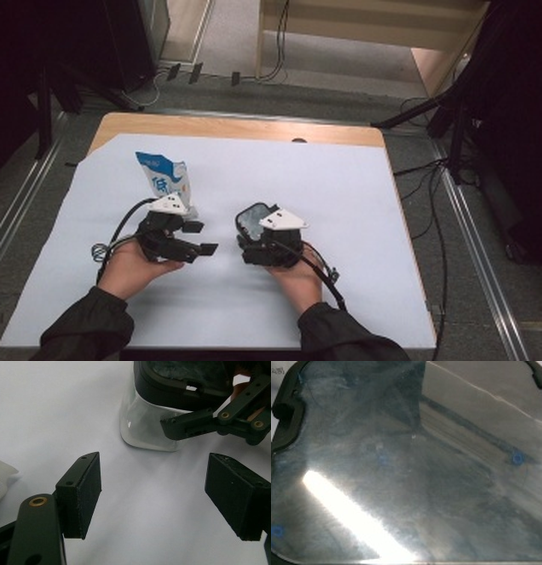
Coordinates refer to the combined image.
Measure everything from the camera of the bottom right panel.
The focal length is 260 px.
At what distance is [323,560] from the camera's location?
0.059 meters

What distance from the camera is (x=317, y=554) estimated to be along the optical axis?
0.060 metres

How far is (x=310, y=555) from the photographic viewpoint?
59 millimetres

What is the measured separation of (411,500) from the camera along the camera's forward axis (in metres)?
0.071

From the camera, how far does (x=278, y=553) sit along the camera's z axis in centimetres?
5.9

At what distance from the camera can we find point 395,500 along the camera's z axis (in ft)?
0.230

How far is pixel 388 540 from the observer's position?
0.064 metres

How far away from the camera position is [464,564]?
0.061 metres
